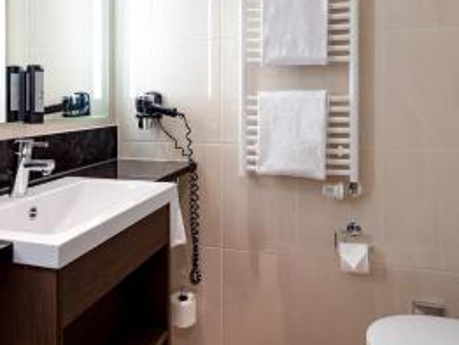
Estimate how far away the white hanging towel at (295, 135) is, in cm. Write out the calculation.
Opposite edges: (292, 89), (292, 176)
True span ≈ 33.6 cm
Span in the image = 176 − 89 = 87 px
Focal length ≈ 430 px
Distance from the camera = focal length × true span ÷ span in the image = 430 × 33.6 ÷ 87 = 166.1 cm
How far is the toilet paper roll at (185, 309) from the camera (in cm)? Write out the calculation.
Opposite edges: (183, 290), (183, 328)
True span ≈ 15.8 cm
Span in the image = 328 − 290 = 38 px
Distance from the camera = focal length × true span ÷ span in the image = 430 × 15.8 ÷ 38 = 178.8 cm
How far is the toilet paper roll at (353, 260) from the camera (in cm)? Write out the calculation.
Opposite edges: (338, 257), (369, 257)
True span ≈ 11.7 cm
Span in the image = 369 − 338 = 31 px
Distance from the camera = focal length × true span ÷ span in the image = 430 × 11.7 ÷ 31 = 162.3 cm
